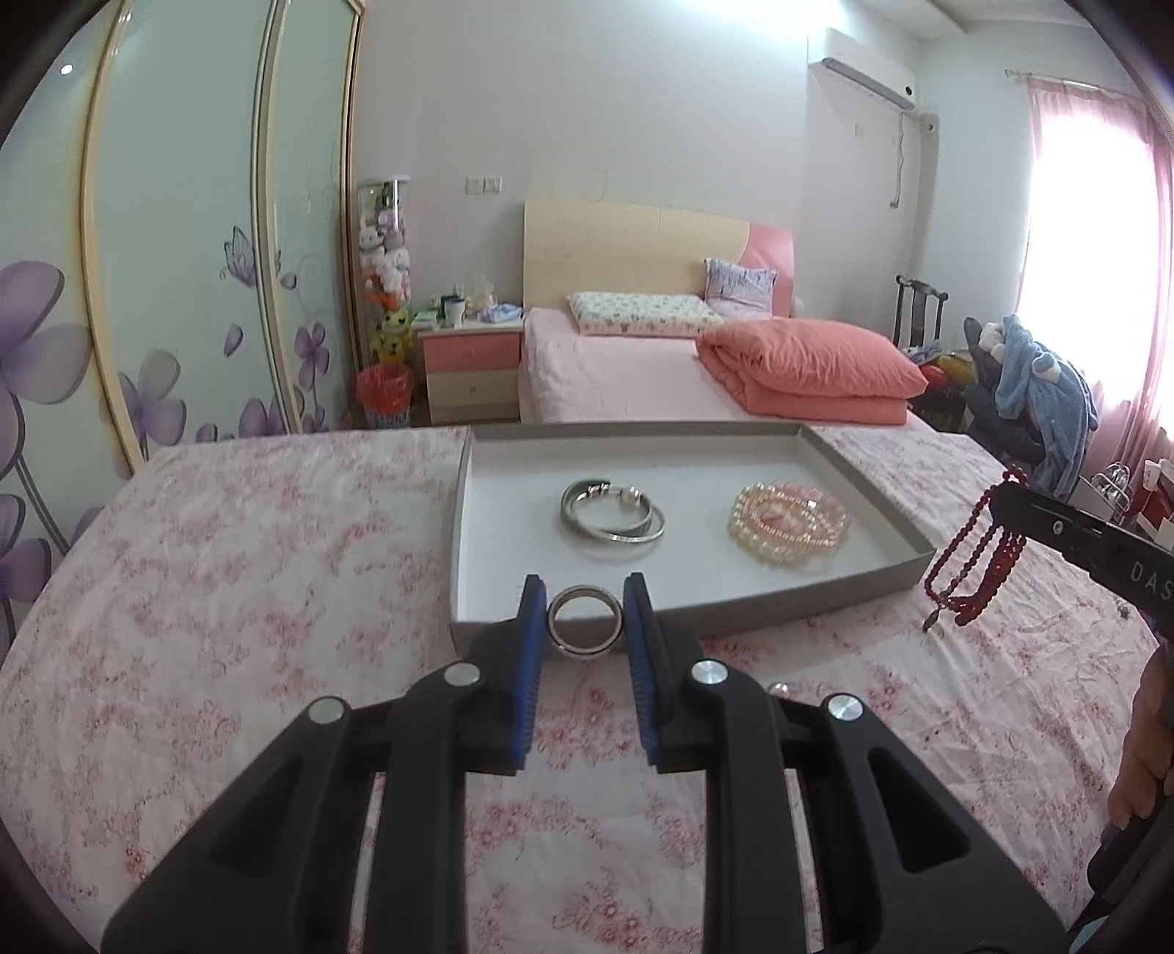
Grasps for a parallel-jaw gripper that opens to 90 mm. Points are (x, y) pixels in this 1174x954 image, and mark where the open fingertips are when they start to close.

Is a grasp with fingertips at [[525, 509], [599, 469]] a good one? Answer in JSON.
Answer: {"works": false, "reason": "misses"}

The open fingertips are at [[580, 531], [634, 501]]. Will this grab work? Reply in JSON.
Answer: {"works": false, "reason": "too_narrow"}

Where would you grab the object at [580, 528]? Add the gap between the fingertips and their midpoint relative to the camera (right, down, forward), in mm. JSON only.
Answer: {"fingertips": [[551, 510], [675, 523]], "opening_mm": 90, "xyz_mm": [20, 28, 323]}

